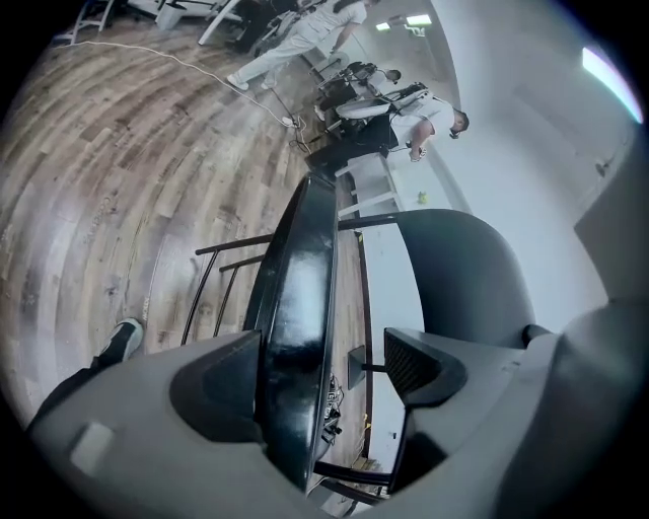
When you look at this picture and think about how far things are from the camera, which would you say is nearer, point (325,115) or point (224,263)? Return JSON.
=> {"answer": "point (224,263)"}
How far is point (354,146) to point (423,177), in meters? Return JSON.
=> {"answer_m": 1.28}
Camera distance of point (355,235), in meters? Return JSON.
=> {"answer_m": 2.23}
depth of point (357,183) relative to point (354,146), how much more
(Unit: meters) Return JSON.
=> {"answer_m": 1.27}
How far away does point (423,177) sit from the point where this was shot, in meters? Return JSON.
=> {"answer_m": 1.85}
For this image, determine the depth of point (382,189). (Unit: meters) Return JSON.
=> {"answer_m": 2.23}
